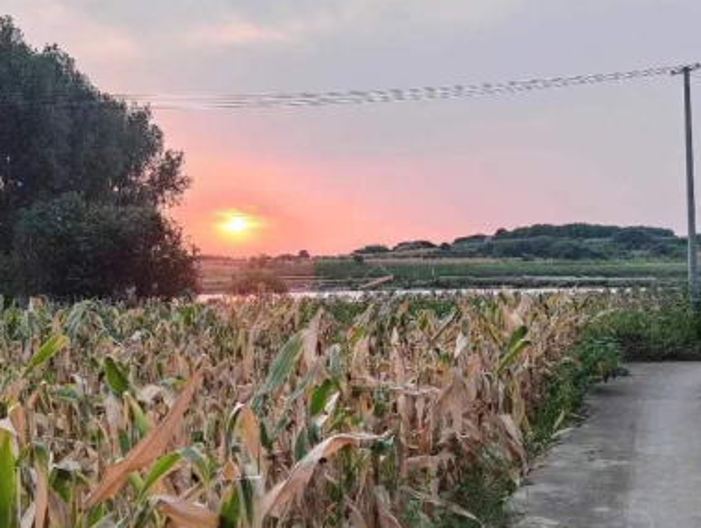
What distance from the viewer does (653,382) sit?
46.0 ft

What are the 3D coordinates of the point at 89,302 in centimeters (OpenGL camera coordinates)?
(-285, -43, -1078)

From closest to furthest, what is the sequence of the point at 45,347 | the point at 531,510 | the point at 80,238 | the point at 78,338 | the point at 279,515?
the point at 279,515
the point at 45,347
the point at 531,510
the point at 78,338
the point at 80,238

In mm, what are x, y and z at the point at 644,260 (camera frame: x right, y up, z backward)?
(19725, 229, -70472)

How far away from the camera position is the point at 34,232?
102 feet

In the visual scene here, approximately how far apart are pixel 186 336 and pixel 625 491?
12.9ft

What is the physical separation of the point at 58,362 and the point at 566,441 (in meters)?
4.33

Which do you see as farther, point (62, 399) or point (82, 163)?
point (82, 163)

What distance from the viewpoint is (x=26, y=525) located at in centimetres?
245

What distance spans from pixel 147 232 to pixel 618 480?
24147 millimetres

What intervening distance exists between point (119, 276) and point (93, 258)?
102 cm

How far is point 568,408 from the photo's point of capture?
32.4ft

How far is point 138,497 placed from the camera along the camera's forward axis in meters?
2.69

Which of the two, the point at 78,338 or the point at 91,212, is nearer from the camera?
the point at 78,338

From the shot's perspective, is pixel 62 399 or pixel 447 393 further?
pixel 447 393

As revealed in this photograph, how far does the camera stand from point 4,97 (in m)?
43.6

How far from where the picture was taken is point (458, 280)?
42014 mm

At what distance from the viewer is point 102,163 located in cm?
4537

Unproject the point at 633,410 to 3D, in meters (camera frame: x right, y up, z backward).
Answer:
(2.95, -1.55, -10.94)

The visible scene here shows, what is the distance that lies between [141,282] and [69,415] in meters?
26.1

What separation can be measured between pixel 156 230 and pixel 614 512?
2515 centimetres

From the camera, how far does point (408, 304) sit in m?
14.3

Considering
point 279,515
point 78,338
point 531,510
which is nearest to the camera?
point 279,515
